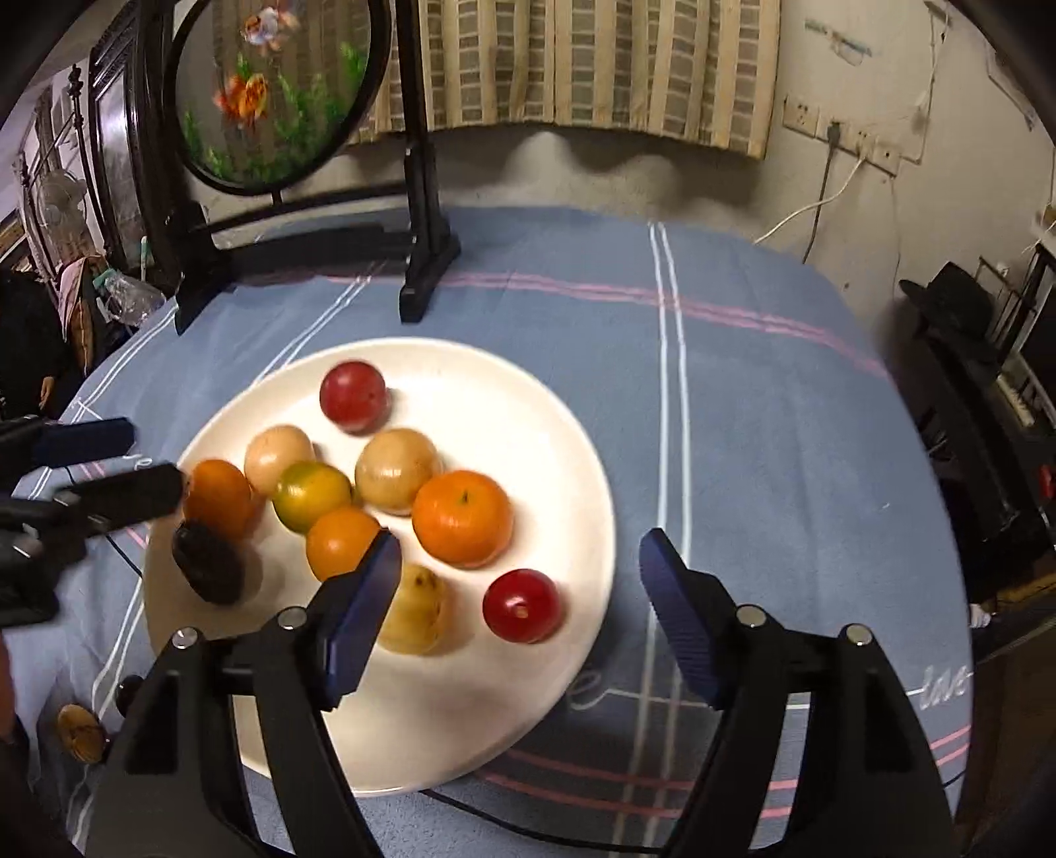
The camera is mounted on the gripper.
From where this photo was taken, how far away is the orange fruit at (460,513), in centimetres? Round it.
Answer: 16 cm
check: width of the orange fruit at (460,513) < 8 cm?
Answer: Yes
Please compute the straight-line distance between the white plate at (420,722) and the orange fruit at (460,513). In centimetres, please. Round it.
Answer: 9 cm
The red fruit at (354,395) is how far from the camera, in centimetres? Round it.
Answer: 22 cm
